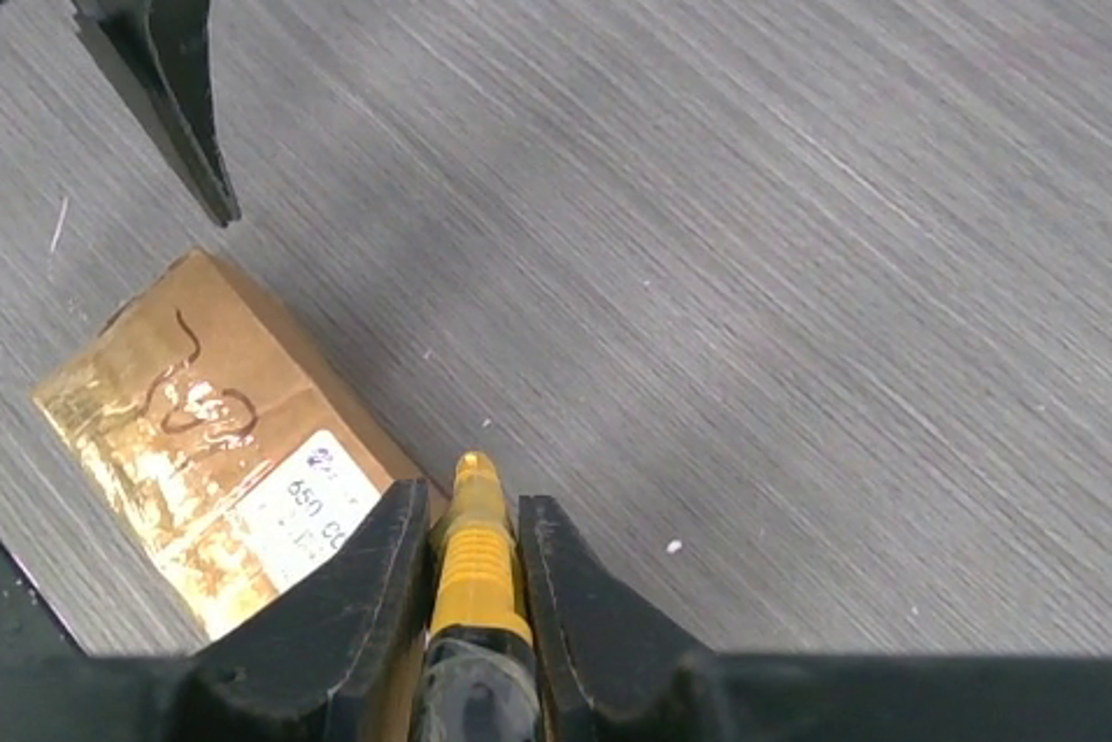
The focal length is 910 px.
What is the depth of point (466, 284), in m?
0.346
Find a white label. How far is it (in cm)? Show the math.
Pixel: (317, 496)
Endpoints: (255, 554), (357, 465)
Apparent span = √((357 - 255)² + (554 - 465)²) = 135 px
True span ≈ 4.0 cm
Depth = focal length × true span / apparent span = 910 × 4.0 / 135 = 27.0 cm
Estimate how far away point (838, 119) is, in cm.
33.5
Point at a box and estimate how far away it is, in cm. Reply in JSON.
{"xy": [203, 415], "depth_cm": 27.7}
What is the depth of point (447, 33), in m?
0.364
